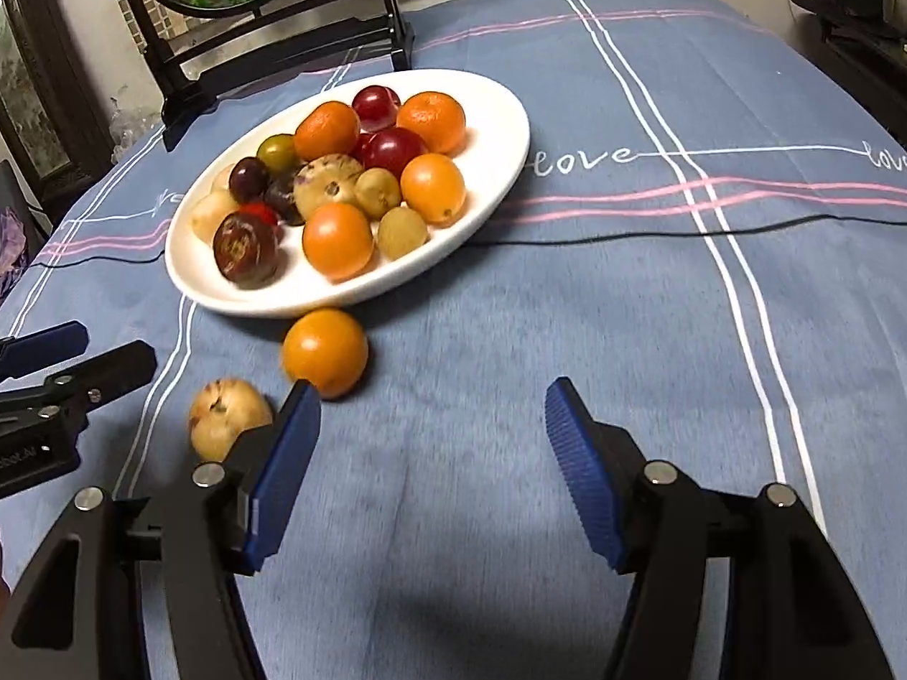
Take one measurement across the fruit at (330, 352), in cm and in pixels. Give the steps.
Physical size ≈ 3.6 cm
Opposite edges: (289, 330), (363, 371)
Apparent size = √((363 - 289)² + (371 - 330)²) = 85 px
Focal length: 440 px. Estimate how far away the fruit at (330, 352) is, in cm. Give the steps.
Depth = focal length × physical size / apparent size = 440 × 3.6 / 85 = 18.6 cm
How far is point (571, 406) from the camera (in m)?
0.104
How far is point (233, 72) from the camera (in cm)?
52.0
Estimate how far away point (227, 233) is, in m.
0.233
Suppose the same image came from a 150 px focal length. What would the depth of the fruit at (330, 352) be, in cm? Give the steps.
Depth = focal length × physical size / apparent size = 150 × 3.6 / 85 = 6.4 cm
